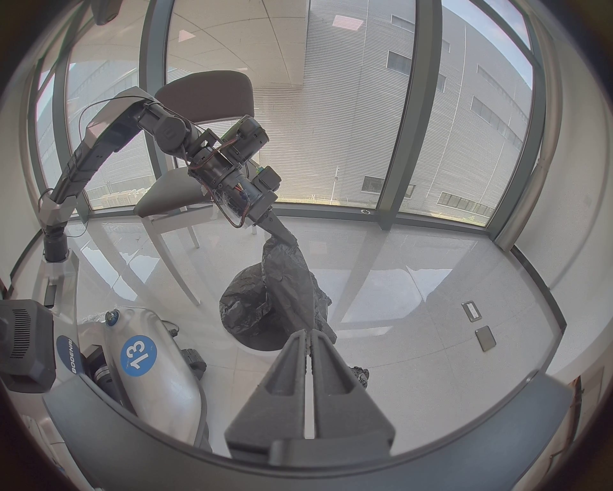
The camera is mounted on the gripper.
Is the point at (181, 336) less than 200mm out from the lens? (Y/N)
N

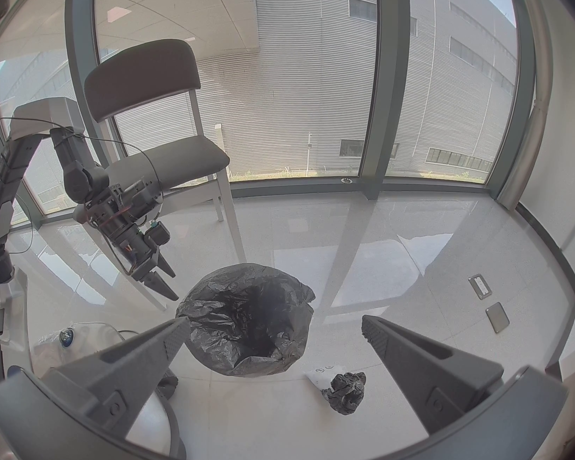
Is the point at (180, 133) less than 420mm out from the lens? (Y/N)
N

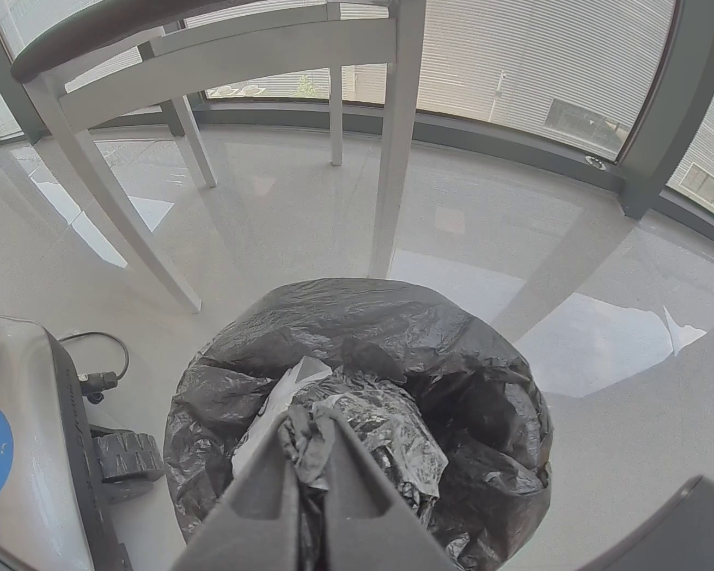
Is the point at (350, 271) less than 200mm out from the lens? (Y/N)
N

